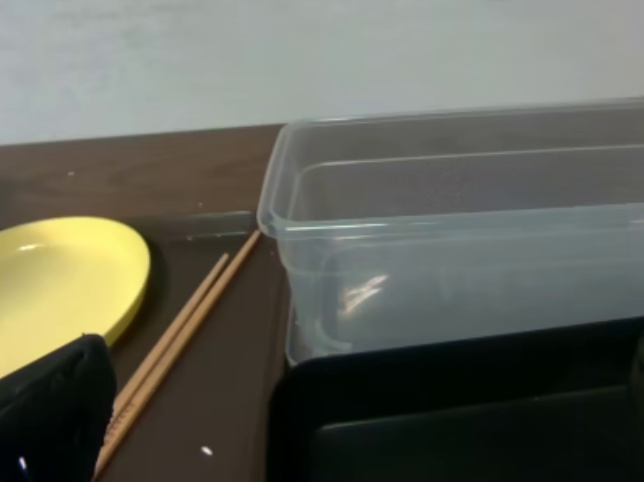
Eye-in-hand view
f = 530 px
Question: How far does the TCP still need to travel forward to reach the level of the yellow plate at x=36, y=286, in m?
Answer: 0.247 m

Question: Side of the yellow plate at x=36, y=286 with respect to the end effector: left or right?
Answer: left

Question: The black tray at x=505, y=408 is on the left or the right of the end effector?
Answer: right

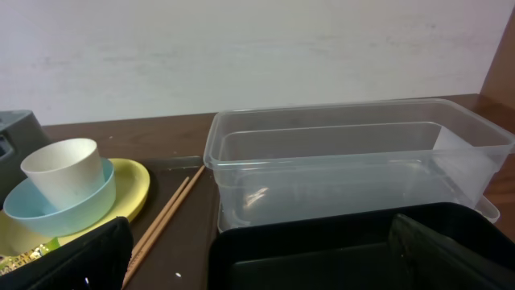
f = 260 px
Question: How far does the TCP still need to travel forward to reach the level of the yellow plate at x=20, y=238, in m?
Answer: 0.162 m

Question: Side of the yellow plate at x=20, y=238 with respect to the end effector: left or right?
Answer: left

Question: The black tray at x=326, y=253 is on the left or the right of the end effector?
Answer: right

